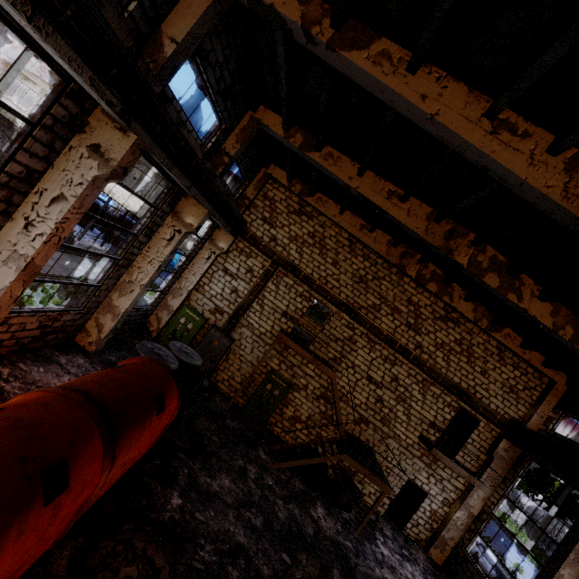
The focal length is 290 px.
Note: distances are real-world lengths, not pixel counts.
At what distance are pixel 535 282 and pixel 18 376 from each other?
50.6ft

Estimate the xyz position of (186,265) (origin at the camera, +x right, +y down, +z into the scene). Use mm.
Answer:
(-5021, -1172, 14156)

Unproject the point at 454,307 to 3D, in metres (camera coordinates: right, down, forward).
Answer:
(7.97, 0.85, 13.97)

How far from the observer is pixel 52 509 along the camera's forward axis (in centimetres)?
386

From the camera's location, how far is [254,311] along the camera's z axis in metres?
14.6

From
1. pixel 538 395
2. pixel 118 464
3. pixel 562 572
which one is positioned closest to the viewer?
pixel 118 464

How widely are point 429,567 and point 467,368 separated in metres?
8.73

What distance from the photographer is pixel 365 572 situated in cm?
834

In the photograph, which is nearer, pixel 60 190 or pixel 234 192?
pixel 60 190

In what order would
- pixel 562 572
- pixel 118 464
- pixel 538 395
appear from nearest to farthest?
pixel 118 464
pixel 562 572
pixel 538 395

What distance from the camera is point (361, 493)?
41.9 ft

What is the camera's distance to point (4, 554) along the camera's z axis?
324cm

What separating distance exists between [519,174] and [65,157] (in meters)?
8.64

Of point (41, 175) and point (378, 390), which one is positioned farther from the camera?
point (378, 390)

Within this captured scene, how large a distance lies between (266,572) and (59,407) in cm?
646

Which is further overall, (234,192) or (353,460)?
(234,192)

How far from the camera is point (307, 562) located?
8023 mm

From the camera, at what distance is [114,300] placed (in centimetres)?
1003

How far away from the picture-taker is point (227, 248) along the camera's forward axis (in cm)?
1443

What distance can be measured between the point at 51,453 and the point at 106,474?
53.1 inches

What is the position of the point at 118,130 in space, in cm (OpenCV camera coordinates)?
(-333, -308, 562)

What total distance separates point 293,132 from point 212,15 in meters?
4.57

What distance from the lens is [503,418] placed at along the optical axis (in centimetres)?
1398
